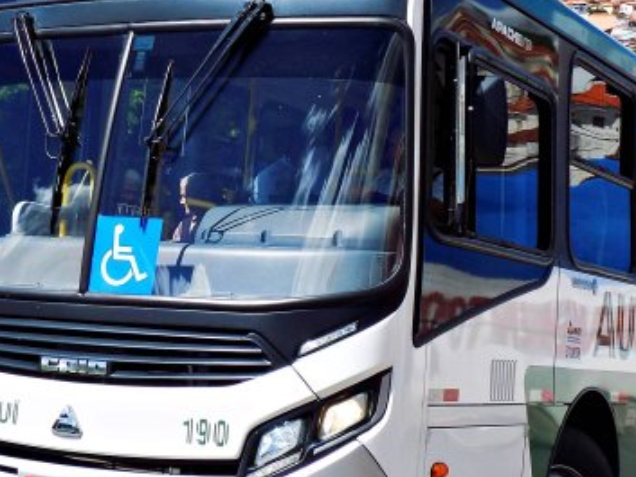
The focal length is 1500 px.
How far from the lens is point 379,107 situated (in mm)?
5592

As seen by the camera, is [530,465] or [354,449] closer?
[354,449]

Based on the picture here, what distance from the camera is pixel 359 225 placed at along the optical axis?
550cm

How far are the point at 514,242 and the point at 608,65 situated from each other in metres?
1.77

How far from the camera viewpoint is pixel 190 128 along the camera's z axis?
567cm

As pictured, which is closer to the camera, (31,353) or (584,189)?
(31,353)

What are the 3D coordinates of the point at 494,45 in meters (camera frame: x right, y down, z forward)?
(0.76, -0.83, 6.41)

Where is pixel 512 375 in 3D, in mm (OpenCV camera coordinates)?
(823, 579, 6315)

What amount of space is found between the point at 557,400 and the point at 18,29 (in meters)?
2.88

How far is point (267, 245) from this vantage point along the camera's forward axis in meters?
5.49

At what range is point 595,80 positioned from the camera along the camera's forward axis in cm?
766

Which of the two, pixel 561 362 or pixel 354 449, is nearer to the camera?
pixel 354 449

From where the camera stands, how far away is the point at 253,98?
5637 millimetres

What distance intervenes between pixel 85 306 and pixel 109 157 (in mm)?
597

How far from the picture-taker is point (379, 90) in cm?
560

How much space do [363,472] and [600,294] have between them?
2.59 meters

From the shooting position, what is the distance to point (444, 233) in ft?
18.9

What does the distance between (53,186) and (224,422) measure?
1.27 metres

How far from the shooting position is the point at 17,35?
6.21 m

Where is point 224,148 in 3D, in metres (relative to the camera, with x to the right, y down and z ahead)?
(-0.35, -0.34, 5.63)

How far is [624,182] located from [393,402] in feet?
9.95
